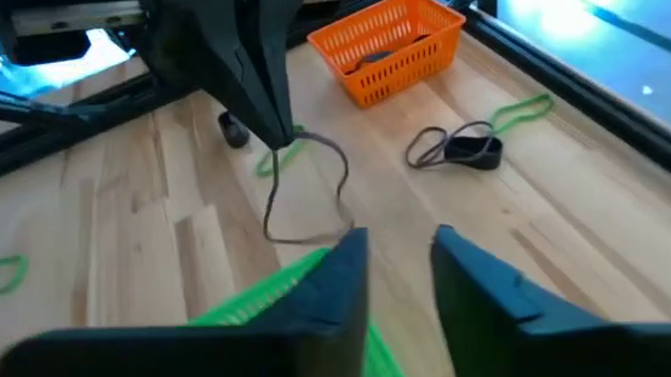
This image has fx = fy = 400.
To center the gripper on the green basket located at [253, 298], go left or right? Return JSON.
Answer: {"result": "left"}
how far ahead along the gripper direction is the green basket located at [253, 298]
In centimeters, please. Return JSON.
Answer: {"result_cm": 12.6}
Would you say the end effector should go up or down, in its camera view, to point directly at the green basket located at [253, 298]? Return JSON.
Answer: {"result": "down"}
